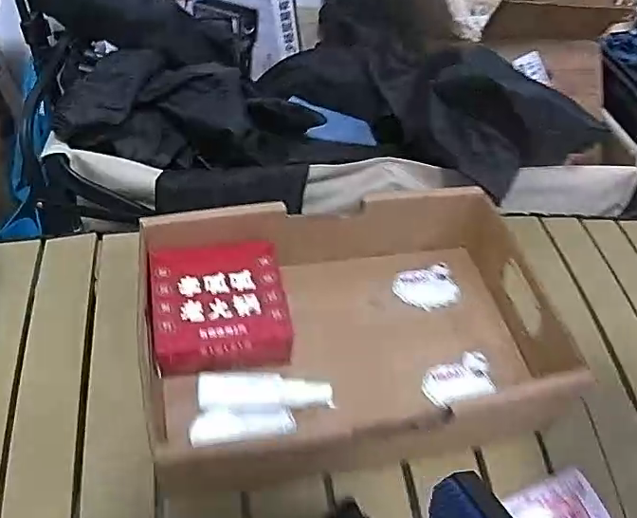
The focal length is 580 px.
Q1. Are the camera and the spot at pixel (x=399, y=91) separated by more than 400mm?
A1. Yes

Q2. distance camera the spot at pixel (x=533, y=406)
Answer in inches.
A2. 15.4in

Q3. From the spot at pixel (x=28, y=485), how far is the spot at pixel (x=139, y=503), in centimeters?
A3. 8.3cm

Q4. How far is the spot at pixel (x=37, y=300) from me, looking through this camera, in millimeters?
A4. 475mm

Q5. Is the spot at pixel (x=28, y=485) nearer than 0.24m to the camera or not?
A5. No

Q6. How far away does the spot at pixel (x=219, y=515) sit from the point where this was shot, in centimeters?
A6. 36.0cm

